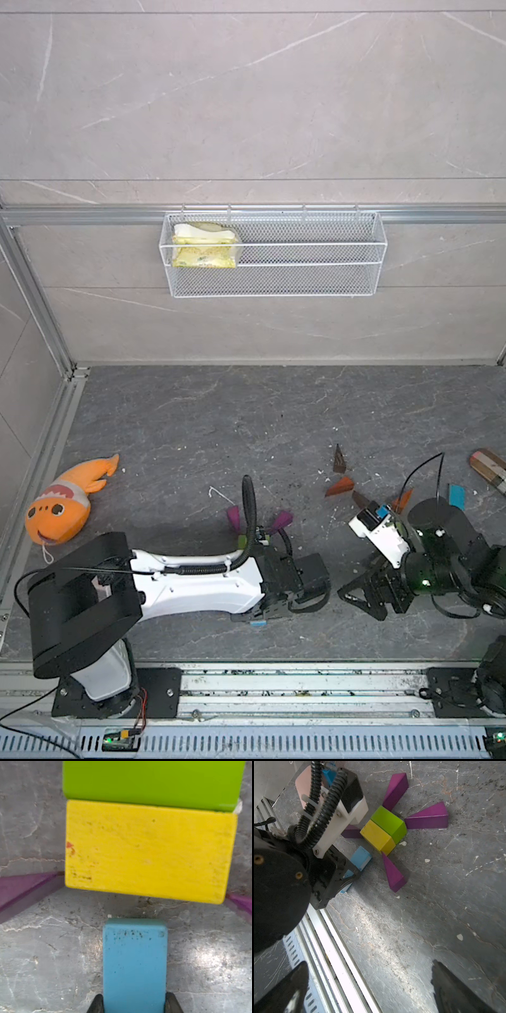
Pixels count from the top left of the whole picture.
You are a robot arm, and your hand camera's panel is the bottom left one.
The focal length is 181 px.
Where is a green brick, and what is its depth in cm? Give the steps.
Location: (153, 777)
Edge pixels: (62, 781), (241, 781)
Span in pixels = 241 - 62 = 179 px
True span: about 6.0 cm
Depth = focal length * true span / span in pixels = 181 * 6.0 / 179 = 6.1 cm
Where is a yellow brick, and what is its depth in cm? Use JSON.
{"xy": [150, 850], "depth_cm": 6.4}
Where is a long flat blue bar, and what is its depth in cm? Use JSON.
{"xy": [134, 962], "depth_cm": 8.0}
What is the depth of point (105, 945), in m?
0.080
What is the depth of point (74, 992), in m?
0.108
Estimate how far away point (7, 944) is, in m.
0.106
